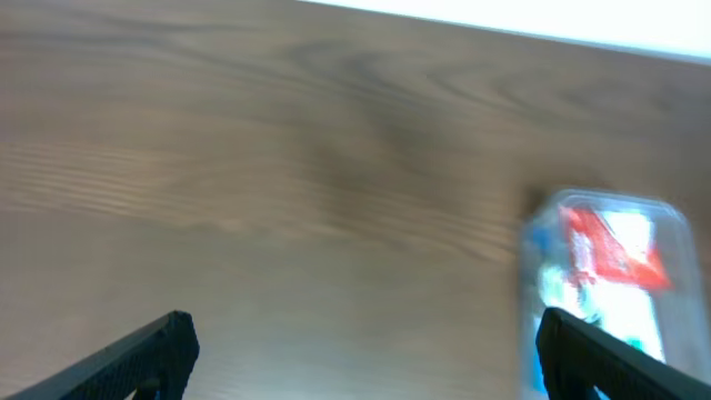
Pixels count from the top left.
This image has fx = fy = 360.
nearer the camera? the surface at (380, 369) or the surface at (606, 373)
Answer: the surface at (606, 373)
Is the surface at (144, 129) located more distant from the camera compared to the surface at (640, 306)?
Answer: Yes
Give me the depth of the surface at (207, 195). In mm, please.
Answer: About 423 millimetres from the camera.
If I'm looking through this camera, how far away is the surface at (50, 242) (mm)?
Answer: 391 millimetres from the camera.
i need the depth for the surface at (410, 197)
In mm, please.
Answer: Roughly 443 millimetres.
